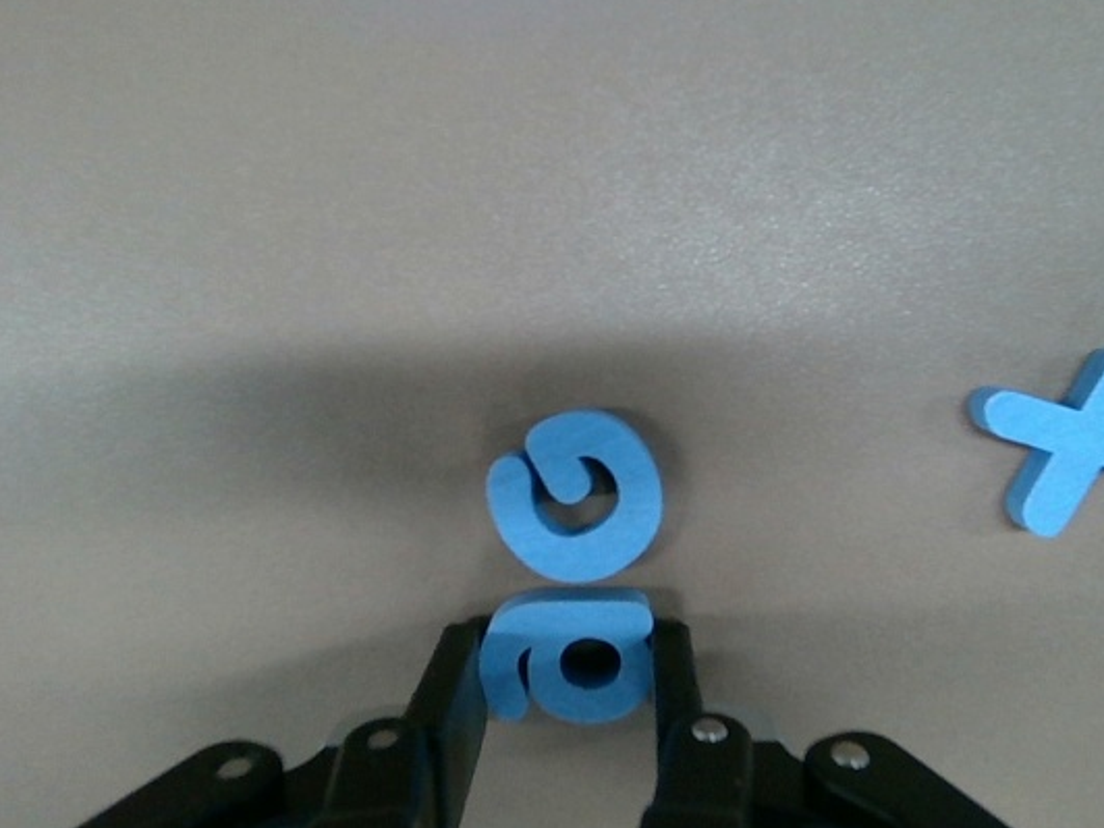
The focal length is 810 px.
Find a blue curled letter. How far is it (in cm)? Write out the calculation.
Position in the image: (565, 440)
Opposite edges: (518, 555), (641, 440)
Size in pixels = √((641 − 518)² + (555 − 440)²) = 168 px
True size ≈ 3.1 cm
Depth = focal length × true size ÷ size in pixels = 810 × 3.1 ÷ 168 = 14.9 cm
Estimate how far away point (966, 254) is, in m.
0.149
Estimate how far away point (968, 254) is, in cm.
14.9
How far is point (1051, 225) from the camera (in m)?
0.148
